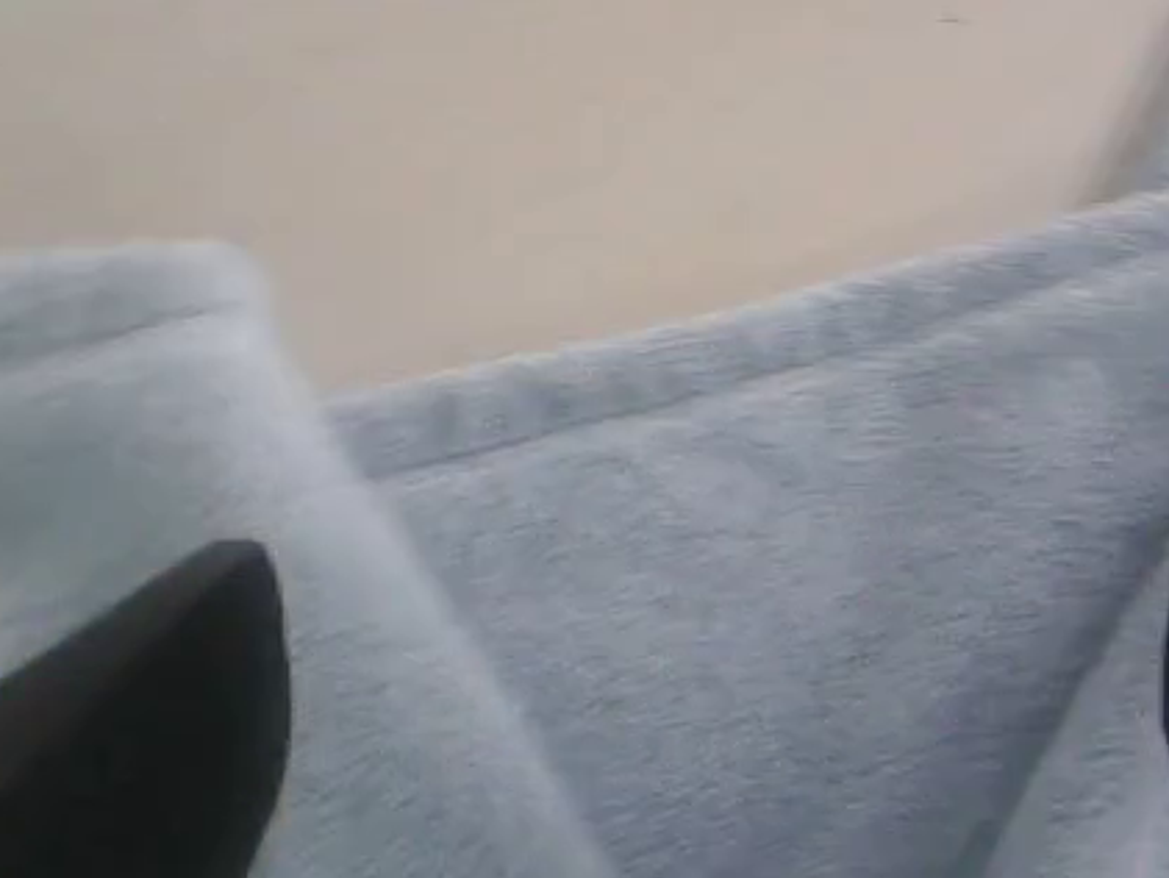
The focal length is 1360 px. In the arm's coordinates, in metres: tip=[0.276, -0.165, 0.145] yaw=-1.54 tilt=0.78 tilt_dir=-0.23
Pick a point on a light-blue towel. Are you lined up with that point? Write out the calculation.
Light-blue towel: at (726, 640)
Spot straight below the gripper: (535, 802)
Error right in the image ≈ 0.037 m
Error up in the image ≈ 0.032 m
Image right, in the arm's axes = (cos(yaw), sin(yaw)) = (cos(-1.54), sin(-1.54)) = (0.031, -1.000)
Image up, in the arm's axes = (-sin(yaw), cos(yaw)) = (1.000, 0.031)
Move = error right × image right + error up × image up = 0.037 × (0.031, -1.000) + 0.032 × (1.000, 0.031) = (0.033, -0.036) m
New position = tip + move = (0.276, -0.165) + (0.033, -0.036) = (0.309, -0.201) m
Length of the move = √(0.033² + (-0.036)²) = 0.049 m
Lined up (within 0.02 m)? 0.049 ≥ 0.02, so no
